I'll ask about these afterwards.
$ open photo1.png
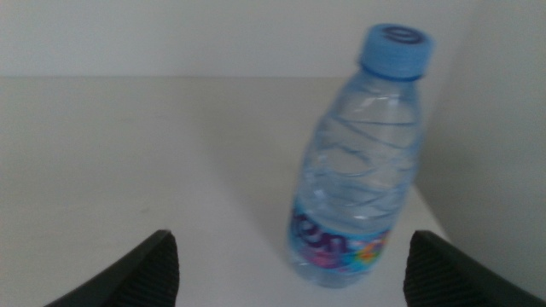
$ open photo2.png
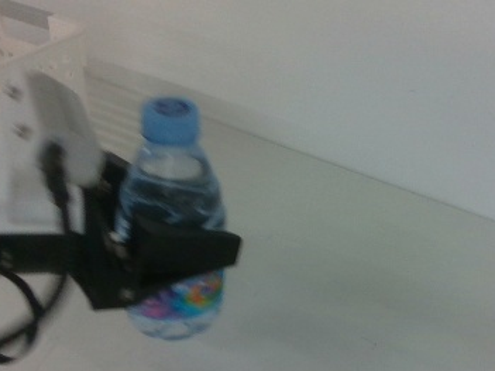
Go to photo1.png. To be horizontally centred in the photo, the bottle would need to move left.
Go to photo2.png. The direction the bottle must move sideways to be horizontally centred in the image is right.
